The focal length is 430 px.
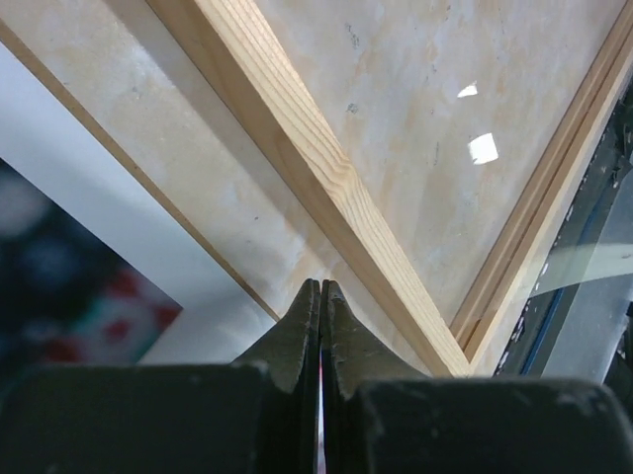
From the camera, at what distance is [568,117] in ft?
1.106

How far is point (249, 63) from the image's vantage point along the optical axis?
11.0 cm

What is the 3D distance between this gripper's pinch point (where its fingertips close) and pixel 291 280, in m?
0.021

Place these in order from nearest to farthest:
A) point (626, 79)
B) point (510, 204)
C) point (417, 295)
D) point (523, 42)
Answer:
point (417, 295) < point (523, 42) < point (510, 204) < point (626, 79)

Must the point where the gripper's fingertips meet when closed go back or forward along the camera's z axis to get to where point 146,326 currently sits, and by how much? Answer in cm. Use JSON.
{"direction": "back", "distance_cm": 2.6}

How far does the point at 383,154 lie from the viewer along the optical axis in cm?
18.8

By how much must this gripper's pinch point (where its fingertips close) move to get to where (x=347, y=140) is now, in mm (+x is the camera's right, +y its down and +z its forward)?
(11, -58, 21)

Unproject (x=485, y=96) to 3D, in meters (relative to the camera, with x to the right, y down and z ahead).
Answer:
(0.096, -0.080, 0.240)

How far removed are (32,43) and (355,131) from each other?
11.1cm

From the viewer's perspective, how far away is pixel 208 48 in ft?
0.359

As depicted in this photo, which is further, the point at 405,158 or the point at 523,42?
the point at 523,42

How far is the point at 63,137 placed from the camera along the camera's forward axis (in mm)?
98

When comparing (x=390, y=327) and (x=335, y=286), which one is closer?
(x=335, y=286)

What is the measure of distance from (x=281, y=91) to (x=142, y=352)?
0.278 ft

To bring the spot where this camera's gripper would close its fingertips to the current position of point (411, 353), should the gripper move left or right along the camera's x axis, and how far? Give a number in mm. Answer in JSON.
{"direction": "right", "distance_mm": 53}

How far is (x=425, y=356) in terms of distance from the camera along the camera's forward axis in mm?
245

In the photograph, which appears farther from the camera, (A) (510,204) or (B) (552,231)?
(B) (552,231)

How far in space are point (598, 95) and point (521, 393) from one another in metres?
0.405

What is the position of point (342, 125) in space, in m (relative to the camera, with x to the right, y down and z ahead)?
(0.010, -0.043, 0.167)

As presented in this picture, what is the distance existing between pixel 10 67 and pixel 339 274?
133 mm

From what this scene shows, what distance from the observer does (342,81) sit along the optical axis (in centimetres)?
16.1

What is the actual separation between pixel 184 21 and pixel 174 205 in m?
0.049

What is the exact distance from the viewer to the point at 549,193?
1.031 feet

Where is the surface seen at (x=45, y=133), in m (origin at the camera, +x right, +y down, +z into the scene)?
(-0.061, -0.023, 0.095)

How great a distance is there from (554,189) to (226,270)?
10.80 inches

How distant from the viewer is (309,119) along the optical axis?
12.8cm

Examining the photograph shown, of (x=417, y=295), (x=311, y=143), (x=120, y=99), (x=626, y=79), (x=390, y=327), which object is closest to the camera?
(x=120, y=99)
